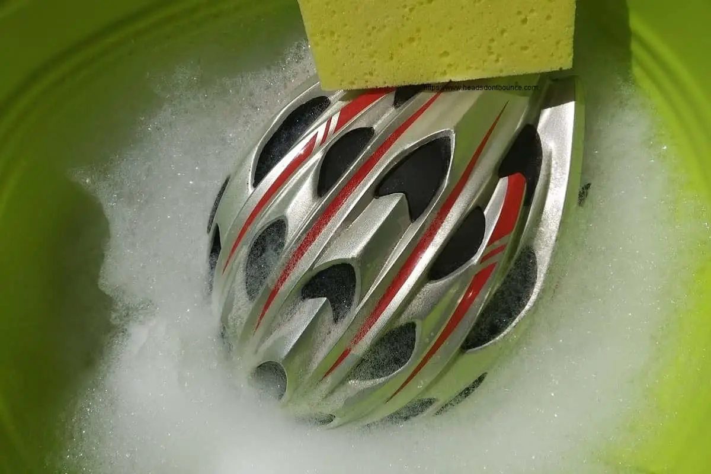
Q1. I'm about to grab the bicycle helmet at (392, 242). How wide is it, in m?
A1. About 0.182 metres.

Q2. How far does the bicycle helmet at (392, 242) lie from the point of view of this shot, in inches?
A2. About 16.4 inches.

